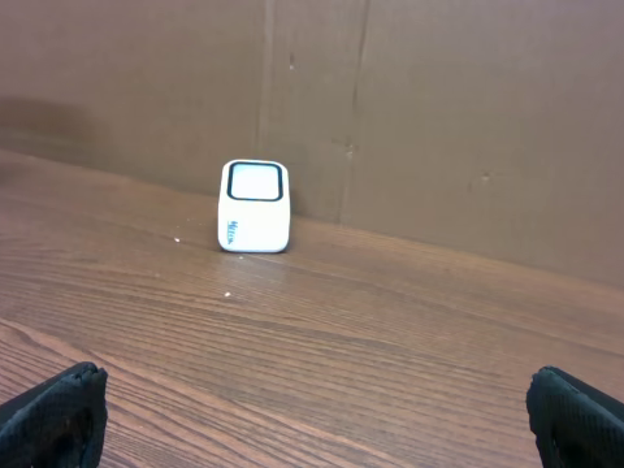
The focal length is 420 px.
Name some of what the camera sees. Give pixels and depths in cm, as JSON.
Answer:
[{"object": "brown cardboard wall", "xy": [502, 130], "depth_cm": 53.1}]

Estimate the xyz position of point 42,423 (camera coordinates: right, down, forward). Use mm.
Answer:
(-48, 33, 76)

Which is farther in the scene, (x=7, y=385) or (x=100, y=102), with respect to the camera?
(x=100, y=102)

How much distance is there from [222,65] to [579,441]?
658 mm

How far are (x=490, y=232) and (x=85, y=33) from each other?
2.355 feet

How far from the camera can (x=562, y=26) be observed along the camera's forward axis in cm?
46.9

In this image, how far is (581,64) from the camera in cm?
47.5

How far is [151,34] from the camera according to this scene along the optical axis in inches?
25.99

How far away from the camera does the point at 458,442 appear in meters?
0.307

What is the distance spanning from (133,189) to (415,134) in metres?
0.464

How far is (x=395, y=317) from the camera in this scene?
44.4 cm

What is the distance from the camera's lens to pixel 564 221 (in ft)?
1.781

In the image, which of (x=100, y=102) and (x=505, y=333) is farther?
(x=100, y=102)

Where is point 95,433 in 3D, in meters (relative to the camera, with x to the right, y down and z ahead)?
(-0.047, 0.044, 0.093)

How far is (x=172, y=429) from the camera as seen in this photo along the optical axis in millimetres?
300

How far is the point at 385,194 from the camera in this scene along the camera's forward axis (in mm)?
618

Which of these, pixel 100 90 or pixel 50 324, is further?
pixel 100 90

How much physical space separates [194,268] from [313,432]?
10.25 inches
